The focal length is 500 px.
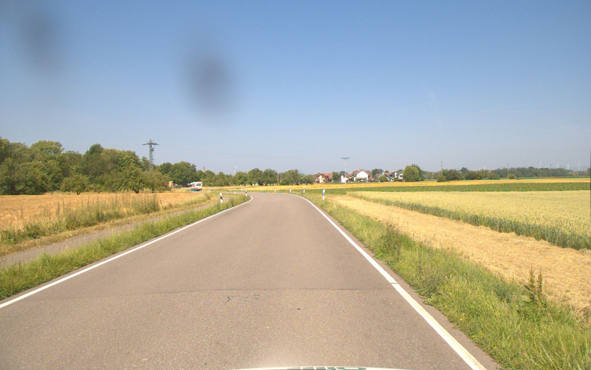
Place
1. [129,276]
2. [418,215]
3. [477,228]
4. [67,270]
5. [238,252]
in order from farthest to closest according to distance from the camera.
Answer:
[418,215] → [477,228] → [238,252] → [67,270] → [129,276]

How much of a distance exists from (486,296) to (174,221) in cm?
1489

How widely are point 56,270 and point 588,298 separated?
914cm

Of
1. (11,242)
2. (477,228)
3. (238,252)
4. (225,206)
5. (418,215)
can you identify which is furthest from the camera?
(225,206)

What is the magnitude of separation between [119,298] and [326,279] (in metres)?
3.08

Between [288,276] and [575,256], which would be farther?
[575,256]

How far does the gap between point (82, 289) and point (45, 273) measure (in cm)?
139

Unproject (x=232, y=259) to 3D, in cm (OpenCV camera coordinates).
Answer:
(-138, 148, 1005)

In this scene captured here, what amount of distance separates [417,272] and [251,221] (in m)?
12.8

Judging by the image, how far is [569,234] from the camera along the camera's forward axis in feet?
49.3

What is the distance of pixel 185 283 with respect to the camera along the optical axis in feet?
25.3

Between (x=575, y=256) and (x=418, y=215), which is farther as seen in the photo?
(x=418, y=215)

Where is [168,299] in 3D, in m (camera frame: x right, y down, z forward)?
(-1.77, 1.50, 6.68)

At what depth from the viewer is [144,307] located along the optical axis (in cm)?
629

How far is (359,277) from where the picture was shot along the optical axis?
8062mm

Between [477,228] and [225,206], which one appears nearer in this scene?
[477,228]

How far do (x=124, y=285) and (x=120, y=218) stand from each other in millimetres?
19664

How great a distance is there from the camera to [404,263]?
8894 mm

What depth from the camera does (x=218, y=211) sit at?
28.6 m

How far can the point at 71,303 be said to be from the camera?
6768 mm

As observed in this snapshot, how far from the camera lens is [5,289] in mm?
7384

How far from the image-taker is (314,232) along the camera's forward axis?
1577 cm

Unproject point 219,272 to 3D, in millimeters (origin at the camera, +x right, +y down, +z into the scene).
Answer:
(-1405, 1492, 8584)
